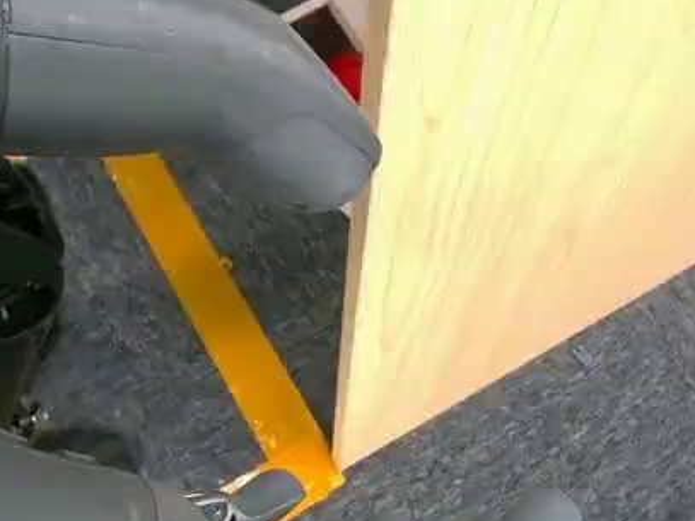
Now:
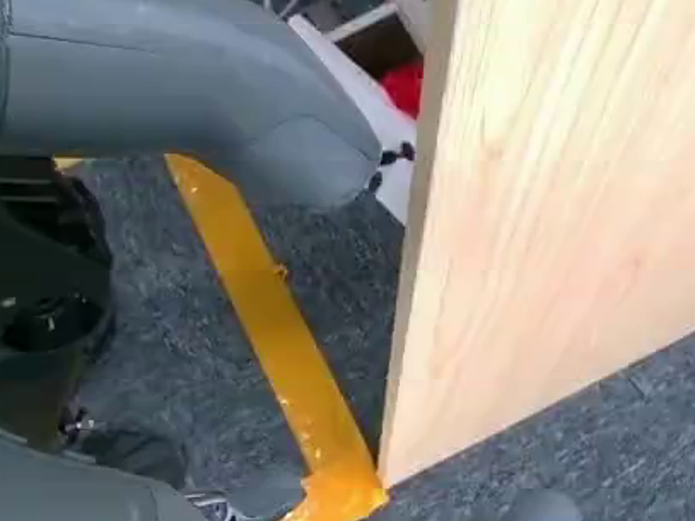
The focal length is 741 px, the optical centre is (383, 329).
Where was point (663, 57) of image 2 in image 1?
[584, 29]
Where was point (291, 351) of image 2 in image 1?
[240, 342]
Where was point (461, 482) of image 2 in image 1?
[415, 459]
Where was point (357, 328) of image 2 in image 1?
[304, 316]
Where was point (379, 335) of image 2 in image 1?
[327, 322]
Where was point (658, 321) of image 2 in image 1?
[593, 293]
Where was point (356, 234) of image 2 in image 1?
[298, 225]
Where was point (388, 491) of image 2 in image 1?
[344, 472]
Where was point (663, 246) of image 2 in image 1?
[594, 217]
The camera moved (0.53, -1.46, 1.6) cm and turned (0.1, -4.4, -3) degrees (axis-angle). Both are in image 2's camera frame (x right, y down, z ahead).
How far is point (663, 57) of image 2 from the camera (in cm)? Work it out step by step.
Match in image 1: (584, 29)
Lens distortion: small
With the camera's turn undone = (584, 29) rotated by (-0.1, 4.4, 3) degrees = (662, 36)
Shift in y = 36 - 57 = -21 px
Pixels from centre = 36 - 329 = -293 px
Depth = (focal length * move down - pixels from centre * move ahead) / shift = (741 * (-1.46) - (-293) * 1.6) / (-21) = (-1081.86 - (-468.8)) / (-21) = -613.06 / (-21) = 29.2 cm
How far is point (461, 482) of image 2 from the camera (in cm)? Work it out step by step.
Match in image 1: (415, 459)
Lens distortion: small
With the camera's turn undone = (415, 459) rotated by (-0.1, 4.4, 3) degrees = (465, 464)
Shift in y = 464 - 482 = -18 px
Pixels from centre = 464 - 329 = 135 px
Depth = (focal length * move down - pixels from centre * move ahead) / shift = (741 * (-1.46) - 135 * 1.6) / (-18) = (-1081.86 - 216) / (-18) = -1297.86 / (-18) = 72.1 cm
